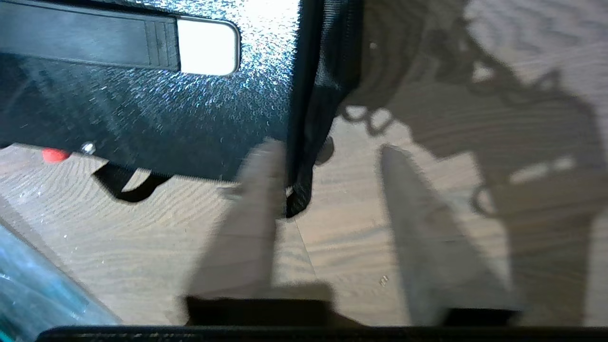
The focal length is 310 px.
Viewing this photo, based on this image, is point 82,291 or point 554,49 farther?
point 82,291

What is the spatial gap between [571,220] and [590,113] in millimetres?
135

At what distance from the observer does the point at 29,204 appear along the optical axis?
0.472 metres

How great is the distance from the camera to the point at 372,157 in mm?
348

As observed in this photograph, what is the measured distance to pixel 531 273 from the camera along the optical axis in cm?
40.4

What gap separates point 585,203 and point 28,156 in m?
0.718

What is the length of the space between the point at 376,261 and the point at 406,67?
0.267 metres

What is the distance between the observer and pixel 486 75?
287 mm

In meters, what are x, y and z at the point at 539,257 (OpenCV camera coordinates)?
(0.301, 0.112, 0.389)

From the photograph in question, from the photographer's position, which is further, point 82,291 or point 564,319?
point 82,291

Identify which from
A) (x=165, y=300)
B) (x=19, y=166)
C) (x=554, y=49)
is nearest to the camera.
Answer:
(x=554, y=49)

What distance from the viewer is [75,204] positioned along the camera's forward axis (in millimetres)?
459

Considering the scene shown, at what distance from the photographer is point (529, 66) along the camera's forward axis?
0.912 feet

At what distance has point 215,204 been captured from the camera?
1.381 feet

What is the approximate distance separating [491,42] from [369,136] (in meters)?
0.140

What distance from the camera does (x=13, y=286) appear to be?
20.02 inches

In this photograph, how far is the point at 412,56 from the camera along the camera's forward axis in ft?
0.940

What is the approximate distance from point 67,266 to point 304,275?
438 millimetres

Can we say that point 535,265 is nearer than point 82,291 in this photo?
Yes

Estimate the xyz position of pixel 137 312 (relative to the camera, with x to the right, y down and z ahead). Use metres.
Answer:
(-0.332, 0.278, 0.589)

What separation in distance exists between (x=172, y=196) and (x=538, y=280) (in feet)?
1.692

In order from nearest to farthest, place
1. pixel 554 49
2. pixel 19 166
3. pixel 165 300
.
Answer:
1. pixel 554 49
2. pixel 19 166
3. pixel 165 300

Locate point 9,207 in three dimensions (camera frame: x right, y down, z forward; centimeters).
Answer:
(-48.0, 5.9, 48.3)
